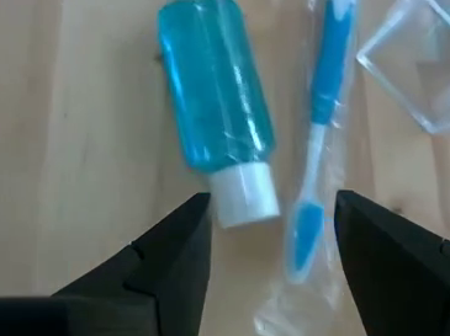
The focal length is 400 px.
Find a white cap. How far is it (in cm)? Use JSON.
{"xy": [245, 193], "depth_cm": 14.4}
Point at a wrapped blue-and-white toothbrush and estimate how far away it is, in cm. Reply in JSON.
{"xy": [326, 111], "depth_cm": 17.5}
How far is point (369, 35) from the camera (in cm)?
19.5
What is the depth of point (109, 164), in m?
0.153
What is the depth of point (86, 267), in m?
0.142
